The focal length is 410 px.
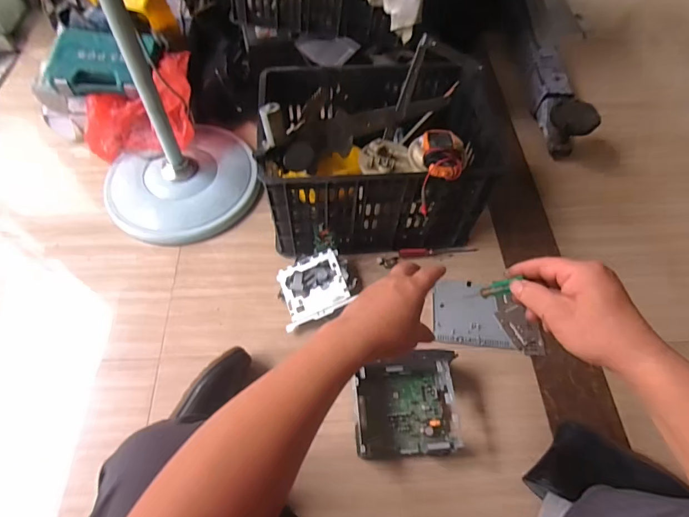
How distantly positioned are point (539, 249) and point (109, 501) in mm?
1046

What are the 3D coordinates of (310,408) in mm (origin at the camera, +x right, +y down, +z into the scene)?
(-27, 119, 323)

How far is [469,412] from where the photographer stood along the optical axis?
2.740 feet

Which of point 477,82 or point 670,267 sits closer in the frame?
point 477,82

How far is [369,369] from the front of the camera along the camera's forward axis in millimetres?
808

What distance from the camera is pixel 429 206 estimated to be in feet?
2.94

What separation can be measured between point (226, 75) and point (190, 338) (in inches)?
30.24

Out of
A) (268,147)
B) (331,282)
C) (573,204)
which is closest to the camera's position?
(268,147)

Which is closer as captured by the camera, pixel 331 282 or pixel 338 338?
pixel 338 338

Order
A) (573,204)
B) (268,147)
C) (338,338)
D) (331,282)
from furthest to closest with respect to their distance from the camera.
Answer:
(573,204) → (331,282) → (268,147) → (338,338)

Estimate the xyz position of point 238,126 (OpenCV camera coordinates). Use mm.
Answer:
(-327, -408, 1258)

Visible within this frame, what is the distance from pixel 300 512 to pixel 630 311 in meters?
0.64

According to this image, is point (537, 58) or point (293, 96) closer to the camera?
point (293, 96)

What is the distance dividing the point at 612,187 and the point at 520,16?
29.85 inches

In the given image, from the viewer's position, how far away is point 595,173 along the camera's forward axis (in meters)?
1.20

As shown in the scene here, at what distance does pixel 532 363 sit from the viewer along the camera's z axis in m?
0.89

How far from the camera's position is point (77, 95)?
44.23 inches

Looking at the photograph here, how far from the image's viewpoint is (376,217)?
0.92 metres

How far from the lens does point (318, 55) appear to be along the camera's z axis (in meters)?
1.07

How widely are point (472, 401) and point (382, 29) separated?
0.94 m

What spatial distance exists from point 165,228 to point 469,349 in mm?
796

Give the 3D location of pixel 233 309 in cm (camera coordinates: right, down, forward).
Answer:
(-25.8, 11.8, 94.5)

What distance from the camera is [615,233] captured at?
1.15 m
